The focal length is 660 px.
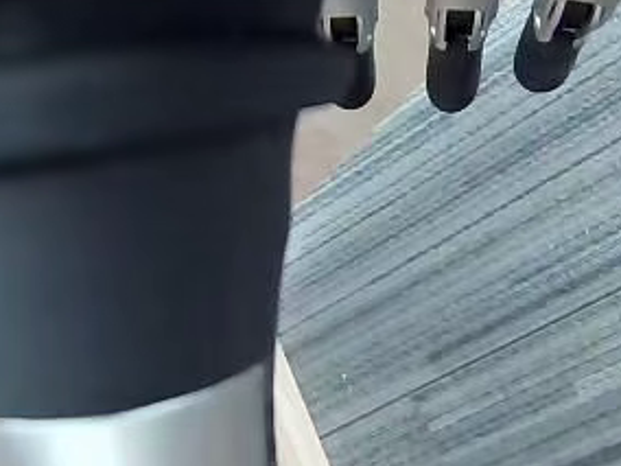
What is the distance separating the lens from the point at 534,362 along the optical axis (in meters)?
0.594

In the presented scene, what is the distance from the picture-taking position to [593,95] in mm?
596

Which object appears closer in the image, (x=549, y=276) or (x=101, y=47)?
(x=101, y=47)

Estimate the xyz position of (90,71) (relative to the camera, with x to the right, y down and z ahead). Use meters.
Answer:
(-0.017, -0.012, 0.053)

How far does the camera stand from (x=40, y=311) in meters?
0.060

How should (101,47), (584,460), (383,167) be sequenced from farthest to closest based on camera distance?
(383,167) → (584,460) → (101,47)

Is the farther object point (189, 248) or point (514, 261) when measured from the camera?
point (514, 261)

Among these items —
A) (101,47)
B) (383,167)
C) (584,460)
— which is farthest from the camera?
(383,167)

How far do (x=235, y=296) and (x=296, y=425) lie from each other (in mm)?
648

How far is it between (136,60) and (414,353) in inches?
24.59

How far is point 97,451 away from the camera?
0.063m

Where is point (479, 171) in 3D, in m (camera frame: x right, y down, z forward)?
(0.167, -0.060, 0.640)

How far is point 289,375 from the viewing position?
715 mm

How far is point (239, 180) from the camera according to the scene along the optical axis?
62mm

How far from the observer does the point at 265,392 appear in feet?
0.240

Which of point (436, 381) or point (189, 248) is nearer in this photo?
point (189, 248)

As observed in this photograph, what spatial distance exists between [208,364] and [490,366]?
589 millimetres

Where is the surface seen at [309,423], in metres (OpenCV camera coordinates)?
(-0.001, 0.204, 0.697)

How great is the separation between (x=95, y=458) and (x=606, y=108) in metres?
0.616

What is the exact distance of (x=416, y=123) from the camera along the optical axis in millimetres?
679

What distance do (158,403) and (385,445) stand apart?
63.1 centimetres

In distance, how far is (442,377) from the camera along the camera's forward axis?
24.97 inches
